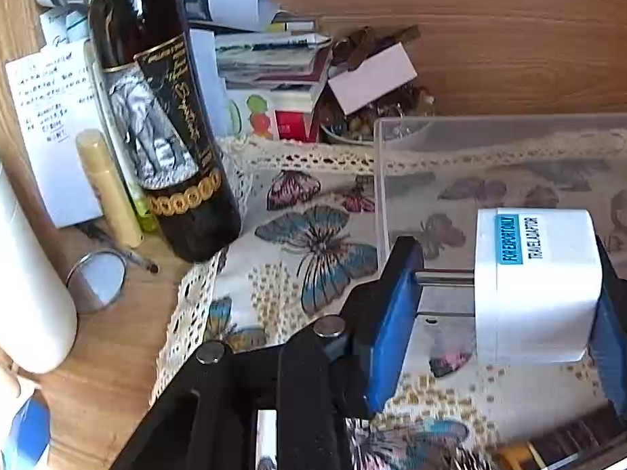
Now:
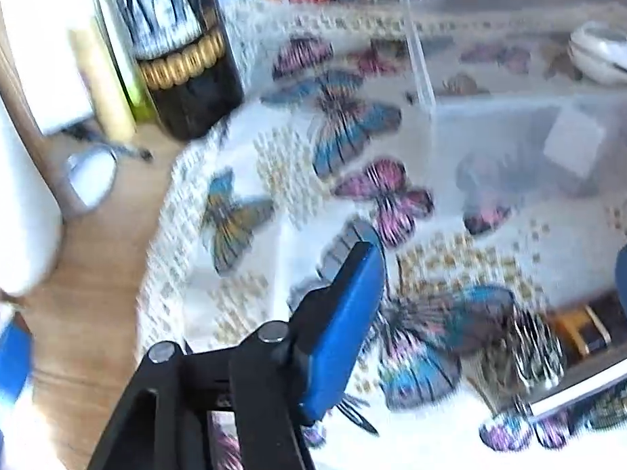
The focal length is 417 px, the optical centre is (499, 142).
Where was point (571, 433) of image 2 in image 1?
out of view
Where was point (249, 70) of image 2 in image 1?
[245, 197]
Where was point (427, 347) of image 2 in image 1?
[391, 468]
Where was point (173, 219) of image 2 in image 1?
[178, 334]
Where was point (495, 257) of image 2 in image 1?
[453, 397]
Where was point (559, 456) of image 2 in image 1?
out of view
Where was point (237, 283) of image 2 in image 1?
hidden
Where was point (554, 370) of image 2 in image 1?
out of view
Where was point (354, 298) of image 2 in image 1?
on the gripper
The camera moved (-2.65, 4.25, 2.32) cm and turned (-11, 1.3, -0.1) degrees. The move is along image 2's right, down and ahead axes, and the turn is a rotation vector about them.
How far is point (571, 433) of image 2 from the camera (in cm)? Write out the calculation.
Same point in image 1: out of view, so can't triangulate
Depth ~ 12.9 cm
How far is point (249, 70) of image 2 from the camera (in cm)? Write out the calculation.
Same point in image 1: (245, 197)
Lens distortion: too large to triangulate
Depth ~ 26.9 cm
